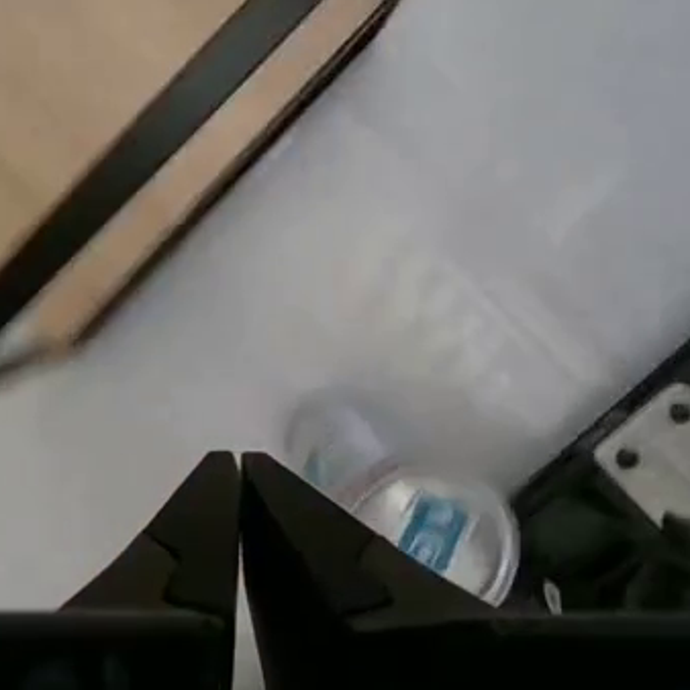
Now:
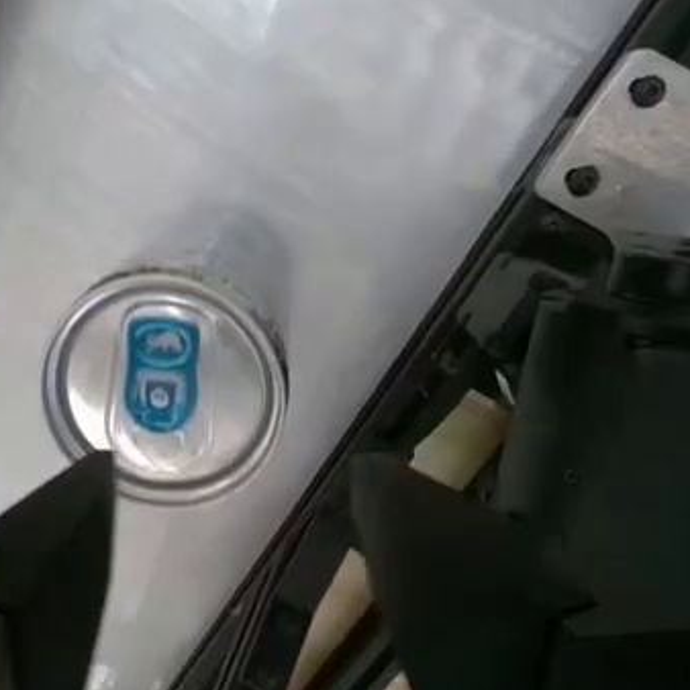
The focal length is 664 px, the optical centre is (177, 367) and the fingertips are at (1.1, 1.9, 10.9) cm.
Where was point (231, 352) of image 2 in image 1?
[480, 540]
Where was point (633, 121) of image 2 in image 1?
[668, 431]
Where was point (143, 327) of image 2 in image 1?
[428, 501]
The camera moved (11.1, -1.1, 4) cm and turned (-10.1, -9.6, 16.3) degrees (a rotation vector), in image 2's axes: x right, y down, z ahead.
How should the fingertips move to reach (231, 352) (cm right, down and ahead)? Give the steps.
In image 1: (480, 540)
Lens distortion: small
With the camera's turn undone = (480, 540) rotated by (10.1, 9.6, -16.3) degrees = (642, 317)
Parallax in x = 642 − 231 = 411 px
Pixels from centre = 642 − 177 = 465 px
Depth = (focal length × move right − pixels from centre × move ahead) ÷ parallax = (664 × 11.1 − 465 × 4) ÷ 411 = (7370.4 − 1860) ÷ 411 = 5510.4 ÷ 411 = 13.4 cm
Right of the camera = (x − centre x) × depth ÷ focal length = (231 − 177) × 13.4 ÷ 664 = 1.1 cm
Down from the camera = (y − centre y) × depth ÷ focal length = (352 − 367) × 13.4 ÷ 664 = -0.3 cm
From the fingertips = (right, down, depth) − fingertips = (1.1, -0.3, 13.4) − (1.1, 1.9, 10.9) = (0.0, -2.2, 2.5) cm
Between the fingers? no
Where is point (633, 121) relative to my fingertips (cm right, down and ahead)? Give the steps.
In image 1: (668, 431)
Lens distortion: small
With the camera's turn undone = (668, 431) rotated by (10.1, 9.6, -16.3) degrees = (857, 132)
Parallax in x = 857 − 633 = 224 px
Pixels from centre = 857 − 177 = 680 px
Depth = (focal length × move right − pixels from centre × move ahead) ÷ parallax = (664 × 11.1 − 680 × 4) ÷ 224 = (7370.4 − 2720) ÷ 224 = 4650.4 ÷ 224 = 20.8 cm
Right of the camera ≈ 14.5 cm
Down from the camera ≈ -7.8 cm
From the fingertips = (right, down, depth) − fingertips = (14.5, -7.8, 20.8) − (1.1, 1.9, 10.9) = (13.4, -9.7, 9.9) cm
Between the fingers? no
